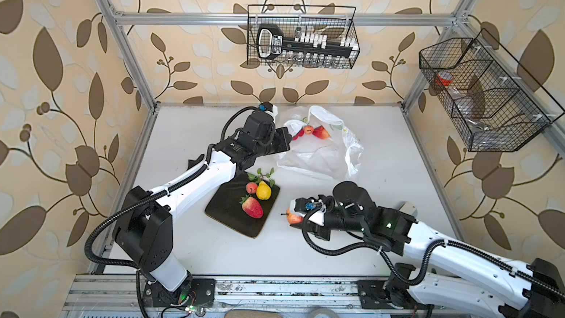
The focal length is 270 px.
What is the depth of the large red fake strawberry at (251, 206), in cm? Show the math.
Edges: (241, 196), (261, 217)
Actual size ≈ 9.4 cm
Size in pixels = √((261 - 241)² + (217 - 196)²) = 29 px
Depth = focal length × actual size / size in pixels = 270 × 9.4 / 29 = 87.5 cm
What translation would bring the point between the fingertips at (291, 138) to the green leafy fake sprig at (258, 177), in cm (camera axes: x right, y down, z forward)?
-10.3, 14.6, 13.9
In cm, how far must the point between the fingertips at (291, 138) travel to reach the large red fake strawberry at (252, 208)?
26.0
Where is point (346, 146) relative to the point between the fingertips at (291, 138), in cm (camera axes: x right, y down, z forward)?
15.3, 2.2, -5.1
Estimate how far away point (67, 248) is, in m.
0.75
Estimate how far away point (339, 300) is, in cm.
74.2
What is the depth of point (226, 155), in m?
0.58
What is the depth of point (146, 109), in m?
1.26
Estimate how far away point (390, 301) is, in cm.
72.8
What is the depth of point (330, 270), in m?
0.80
